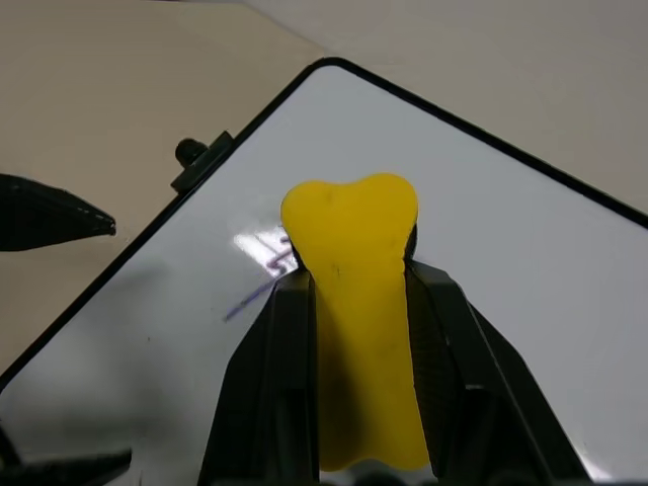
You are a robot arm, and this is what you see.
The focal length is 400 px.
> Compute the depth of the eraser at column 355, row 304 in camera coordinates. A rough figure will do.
4 in
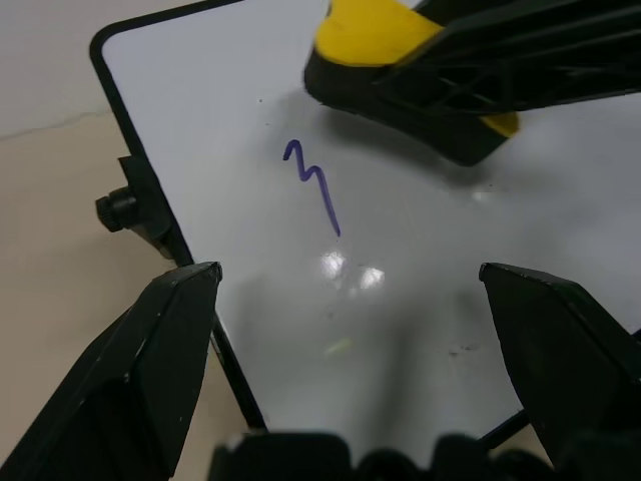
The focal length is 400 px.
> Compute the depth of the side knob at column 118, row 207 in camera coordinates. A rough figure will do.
5 in
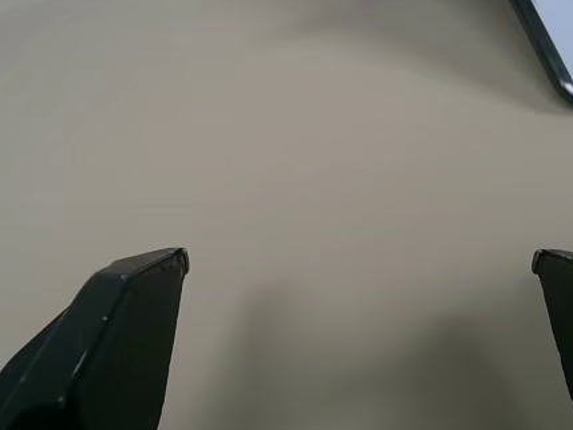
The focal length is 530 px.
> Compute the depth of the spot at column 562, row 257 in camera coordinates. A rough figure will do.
4 in
